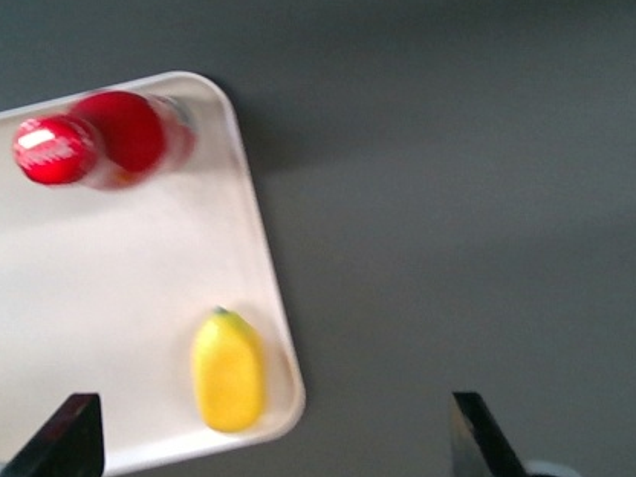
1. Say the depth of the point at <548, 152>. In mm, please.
410
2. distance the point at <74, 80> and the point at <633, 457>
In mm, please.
492
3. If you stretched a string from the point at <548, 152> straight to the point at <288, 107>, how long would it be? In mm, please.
183
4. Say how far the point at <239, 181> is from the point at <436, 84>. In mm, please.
150
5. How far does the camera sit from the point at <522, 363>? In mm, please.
439
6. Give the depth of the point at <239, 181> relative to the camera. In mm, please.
401
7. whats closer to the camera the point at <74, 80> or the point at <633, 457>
point at <74, 80>
